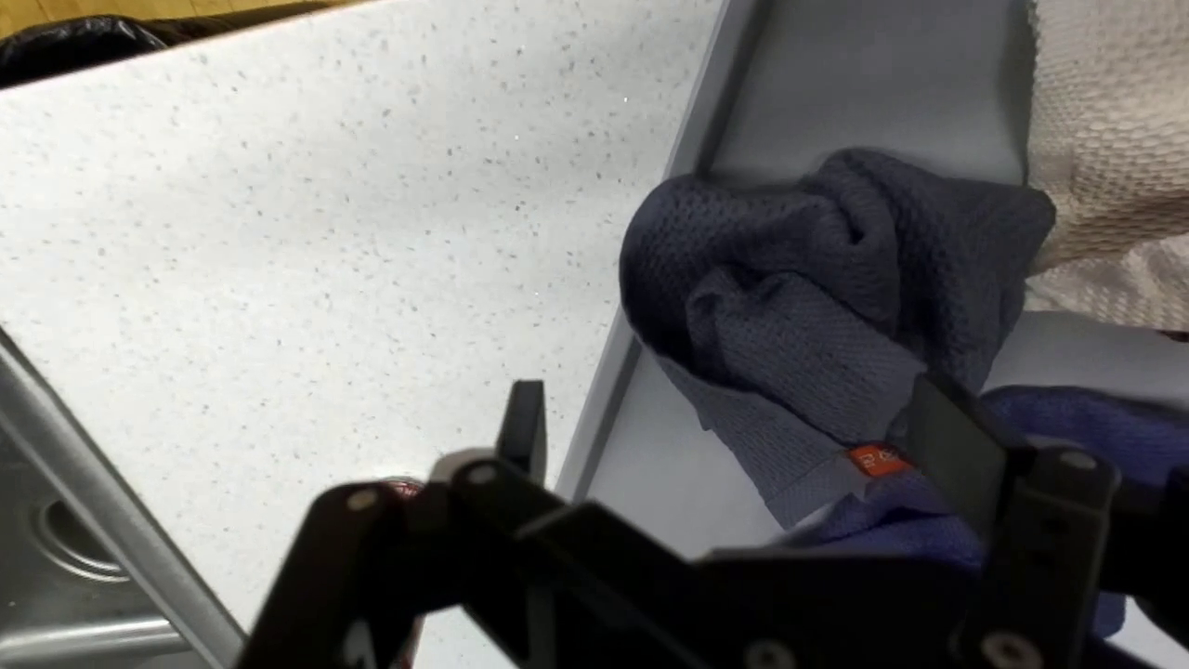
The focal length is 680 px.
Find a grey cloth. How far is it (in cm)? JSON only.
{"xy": [831, 282], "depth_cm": 25.3}
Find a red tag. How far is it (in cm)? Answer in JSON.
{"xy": [873, 456], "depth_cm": 27.2}
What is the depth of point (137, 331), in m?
0.337
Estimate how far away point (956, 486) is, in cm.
13.8
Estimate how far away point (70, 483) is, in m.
0.393
